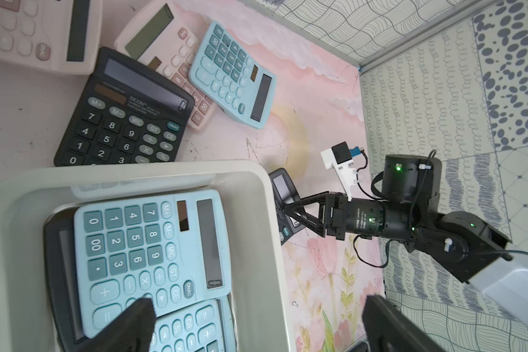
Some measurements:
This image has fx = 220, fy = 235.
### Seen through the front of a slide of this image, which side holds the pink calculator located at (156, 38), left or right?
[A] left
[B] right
[A]

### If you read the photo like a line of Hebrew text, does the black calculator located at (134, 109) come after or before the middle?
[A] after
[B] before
[A]

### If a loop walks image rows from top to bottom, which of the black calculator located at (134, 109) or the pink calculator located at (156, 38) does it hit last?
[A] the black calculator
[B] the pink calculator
[A]

